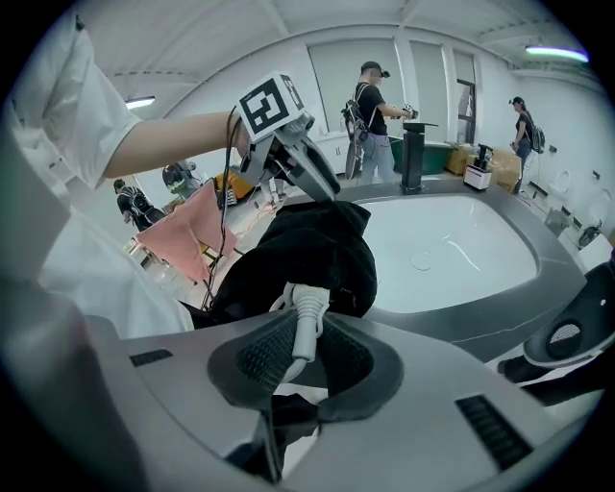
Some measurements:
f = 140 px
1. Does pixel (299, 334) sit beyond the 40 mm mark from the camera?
Yes
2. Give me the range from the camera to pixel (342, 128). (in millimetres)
2208 mm
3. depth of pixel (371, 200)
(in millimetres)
376 mm
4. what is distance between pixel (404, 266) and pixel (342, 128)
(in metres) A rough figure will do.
2.81 m
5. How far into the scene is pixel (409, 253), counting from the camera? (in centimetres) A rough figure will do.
38 cm
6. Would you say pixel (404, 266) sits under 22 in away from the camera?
Yes
